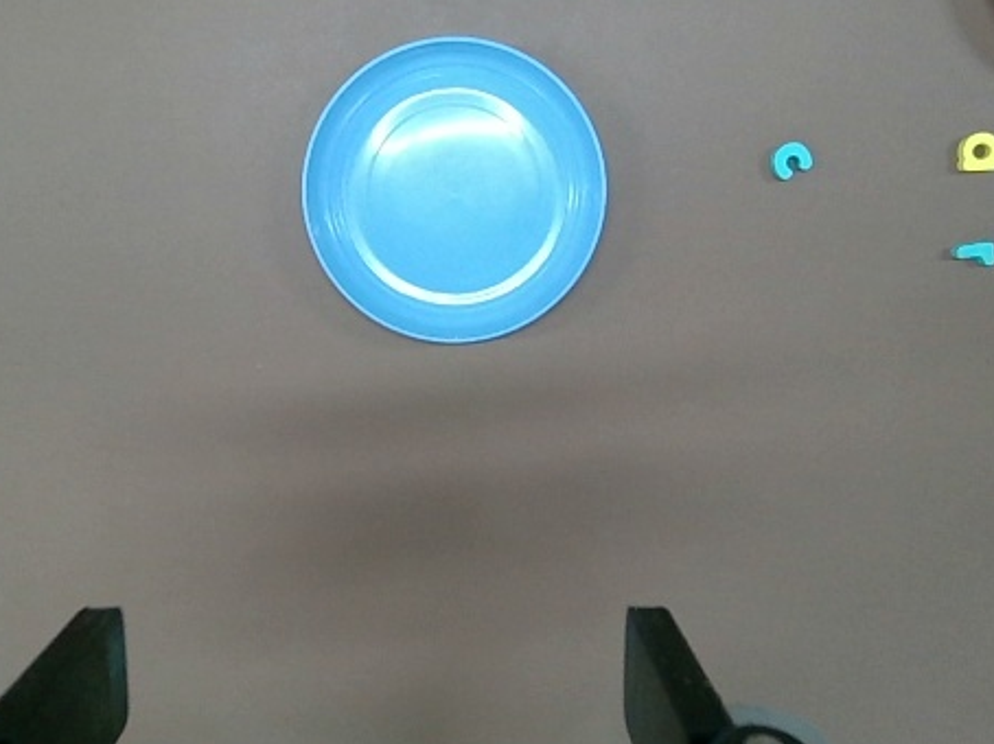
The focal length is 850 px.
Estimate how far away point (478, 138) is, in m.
0.564
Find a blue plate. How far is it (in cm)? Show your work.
Location: (456, 163)
Edges: (454, 38), (454, 342)
Size in the image = 342 - 38 = 304 px
True size ≈ 19.8 cm
Distance = focal length · true size / size in the image = 850 · 19.8 / 304 = 55.4 cm
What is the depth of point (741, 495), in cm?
59.5
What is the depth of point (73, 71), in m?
0.570
